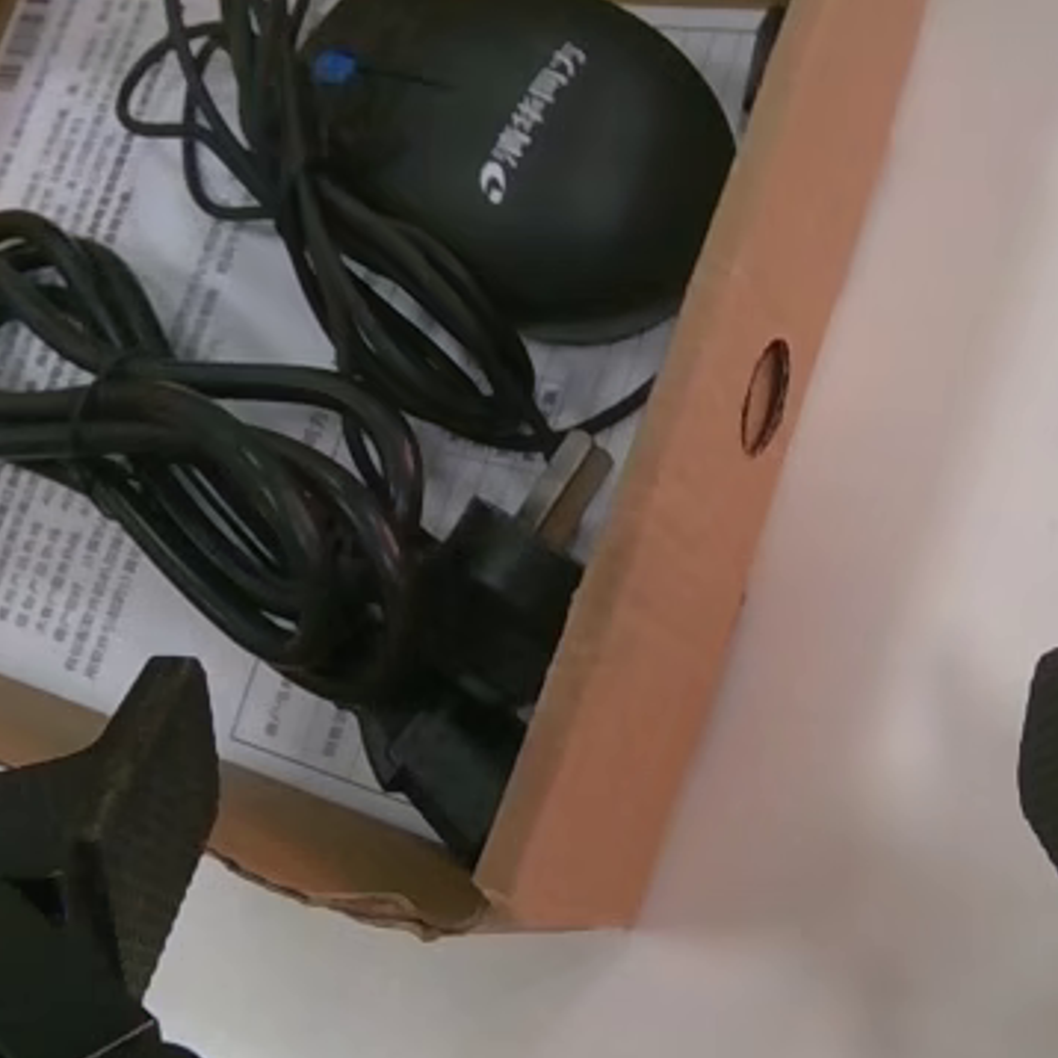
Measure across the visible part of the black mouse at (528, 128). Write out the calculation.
True size: about 5.1 cm
Endpoints: (438, 238), (626, 10)
Apparent size = sqrt((626 - 438)^2 + (238 - 10)^2) = 296 px
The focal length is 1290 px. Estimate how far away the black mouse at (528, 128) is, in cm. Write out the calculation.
Depth = focal length * true size / apparent size = 1290 * 5.1 / 296 = 22.2 cm
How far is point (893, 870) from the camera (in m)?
0.212
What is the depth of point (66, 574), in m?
0.283
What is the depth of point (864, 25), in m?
0.200
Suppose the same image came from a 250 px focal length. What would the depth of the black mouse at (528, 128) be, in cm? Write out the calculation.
Depth = focal length * true size / apparent size = 250 * 5.1 / 296 = 4.3 cm
